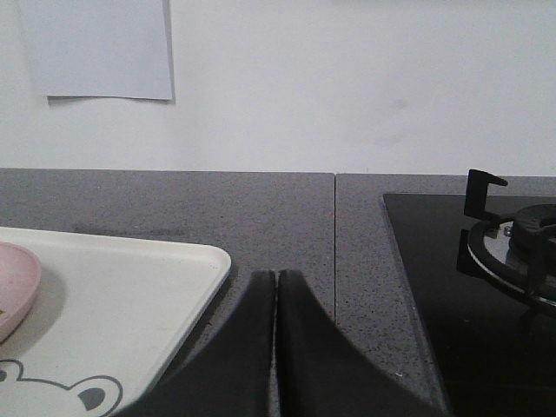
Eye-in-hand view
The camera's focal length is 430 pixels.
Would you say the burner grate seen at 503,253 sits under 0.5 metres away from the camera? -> Yep
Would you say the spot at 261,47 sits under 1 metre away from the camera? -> Yep
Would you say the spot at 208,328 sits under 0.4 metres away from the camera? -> Yep
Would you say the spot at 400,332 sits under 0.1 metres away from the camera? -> Nope
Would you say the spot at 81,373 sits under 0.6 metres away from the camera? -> Yep
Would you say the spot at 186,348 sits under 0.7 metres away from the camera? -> Yep
